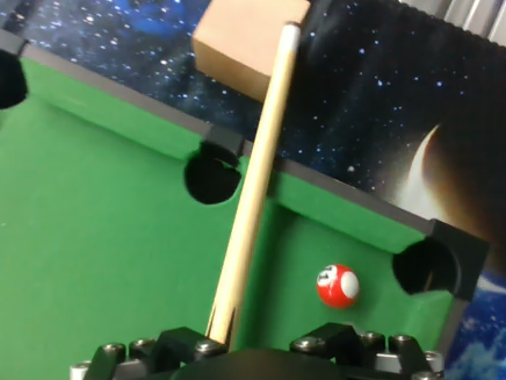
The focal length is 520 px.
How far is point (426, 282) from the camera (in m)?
0.338
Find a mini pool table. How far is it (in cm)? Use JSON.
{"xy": [66, 249], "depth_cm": 31.7}
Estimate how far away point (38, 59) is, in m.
0.315
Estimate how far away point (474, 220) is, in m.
0.393
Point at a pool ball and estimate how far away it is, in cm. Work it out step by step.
Location: (339, 286)
Edges: (338, 264), (338, 308)
Size in the image = 308 - 264 = 44 px
Physical size ≈ 2.5 cm
Distance = focal length * physical size / size in the image = 520 * 2.5 / 44 = 29.5 cm
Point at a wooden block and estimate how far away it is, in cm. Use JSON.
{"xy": [248, 24], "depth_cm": 34.2}
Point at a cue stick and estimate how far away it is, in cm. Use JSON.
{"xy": [254, 180], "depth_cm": 30.3}
